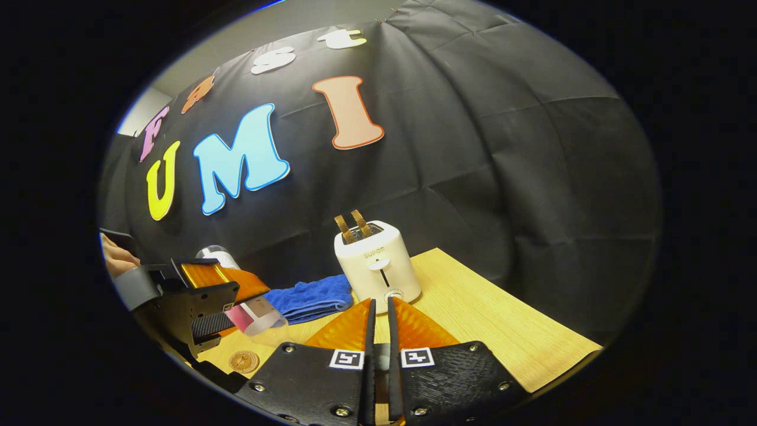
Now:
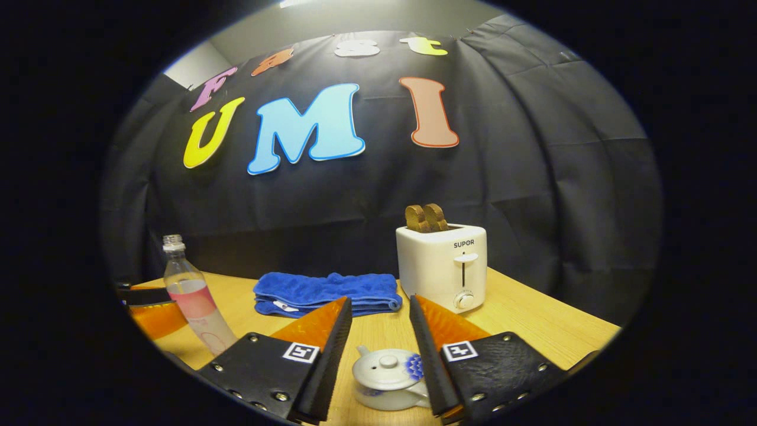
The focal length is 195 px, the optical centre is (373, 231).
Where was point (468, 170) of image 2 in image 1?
[397, 161]
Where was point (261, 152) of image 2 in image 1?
[208, 193]
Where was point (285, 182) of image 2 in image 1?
[235, 215]
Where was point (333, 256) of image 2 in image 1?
[294, 268]
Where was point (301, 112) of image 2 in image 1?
[229, 146]
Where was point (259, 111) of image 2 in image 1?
[195, 152]
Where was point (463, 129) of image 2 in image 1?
[388, 118]
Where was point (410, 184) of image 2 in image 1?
[342, 189]
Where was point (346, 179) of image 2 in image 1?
[282, 200]
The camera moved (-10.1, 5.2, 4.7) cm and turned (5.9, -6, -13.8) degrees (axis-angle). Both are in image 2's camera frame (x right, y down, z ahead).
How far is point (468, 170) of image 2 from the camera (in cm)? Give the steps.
In image 1: (397, 161)
Lens distortion: too large to triangulate
Depth ≈ 49.0 cm
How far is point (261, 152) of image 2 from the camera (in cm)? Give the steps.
In image 1: (208, 193)
Lens distortion: too large to triangulate
Depth ≈ 43.8 cm
